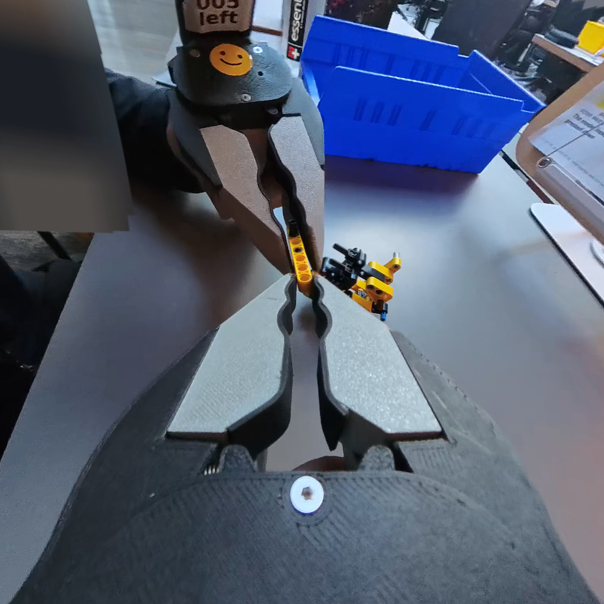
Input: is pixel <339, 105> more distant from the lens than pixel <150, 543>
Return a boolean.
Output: true
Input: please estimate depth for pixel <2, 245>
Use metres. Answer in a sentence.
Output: Its depth is about 1.122 meters.
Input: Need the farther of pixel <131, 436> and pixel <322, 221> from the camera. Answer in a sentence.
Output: Pixel <322, 221> is more distant.
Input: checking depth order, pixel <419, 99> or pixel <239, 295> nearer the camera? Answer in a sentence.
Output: Pixel <239, 295> is nearer.
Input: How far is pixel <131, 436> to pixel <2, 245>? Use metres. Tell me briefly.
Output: Somewhere around 1.584 meters.
